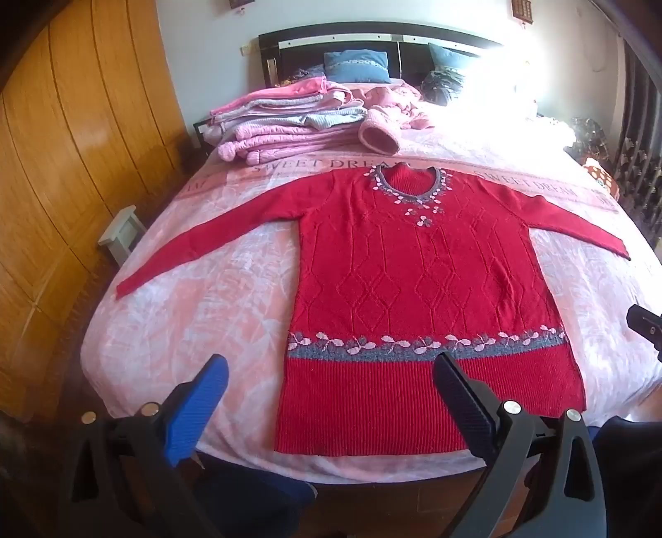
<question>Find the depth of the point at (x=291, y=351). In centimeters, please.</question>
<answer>28.2</answer>
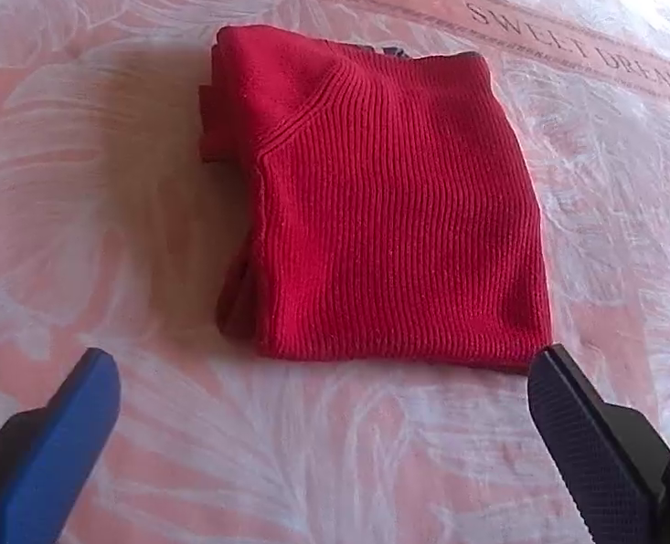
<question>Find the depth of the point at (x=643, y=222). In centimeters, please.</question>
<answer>47.7</answer>
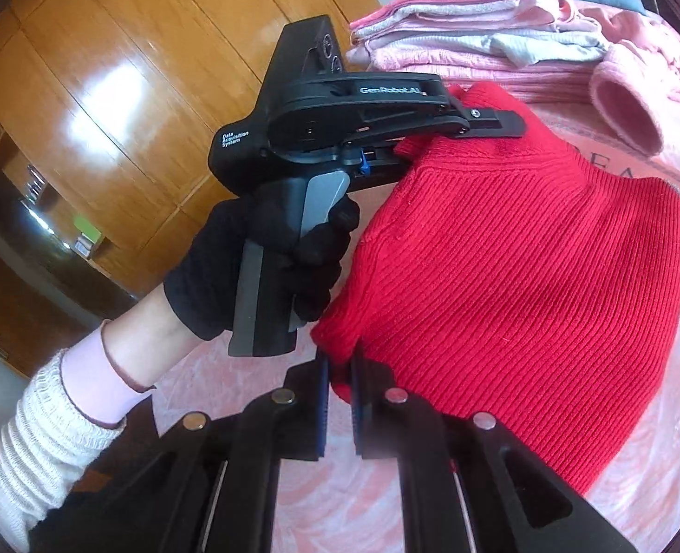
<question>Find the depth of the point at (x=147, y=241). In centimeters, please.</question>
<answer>122.3</answer>
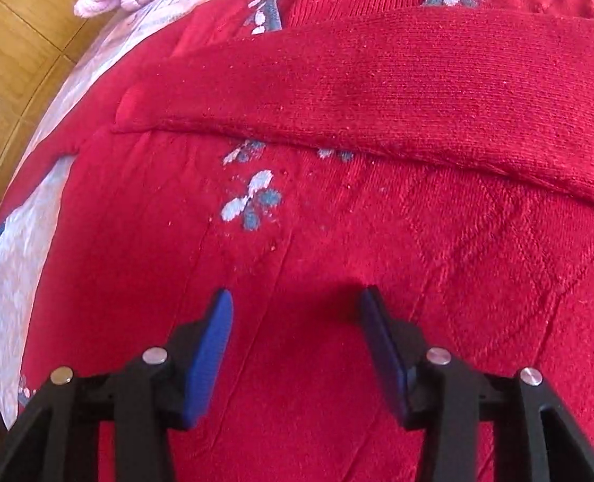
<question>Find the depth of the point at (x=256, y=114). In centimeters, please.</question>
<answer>15.9</answer>
